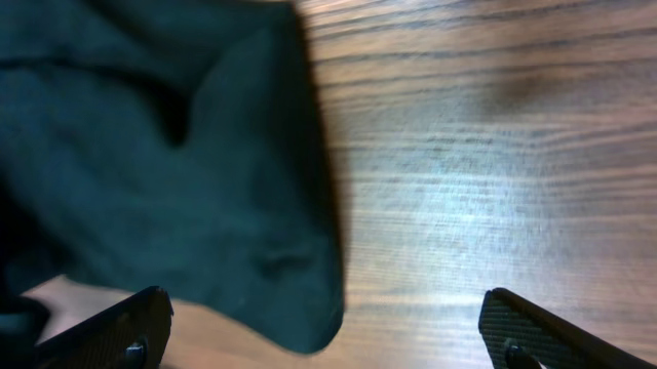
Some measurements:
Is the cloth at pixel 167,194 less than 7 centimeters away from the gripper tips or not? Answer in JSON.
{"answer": false}
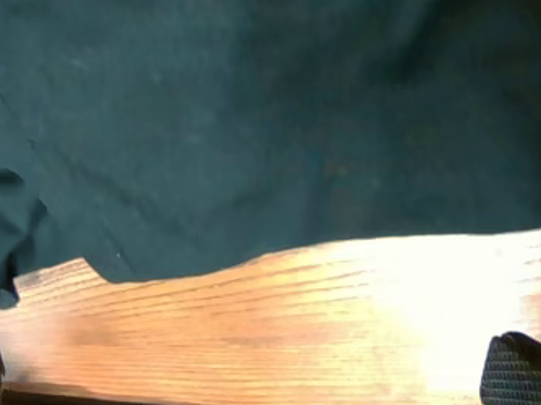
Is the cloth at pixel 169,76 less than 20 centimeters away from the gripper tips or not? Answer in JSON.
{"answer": true}
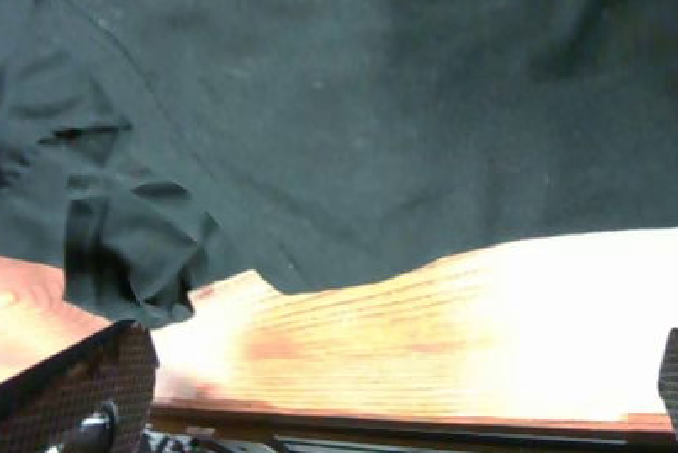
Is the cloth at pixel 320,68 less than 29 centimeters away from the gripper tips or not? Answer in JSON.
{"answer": true}
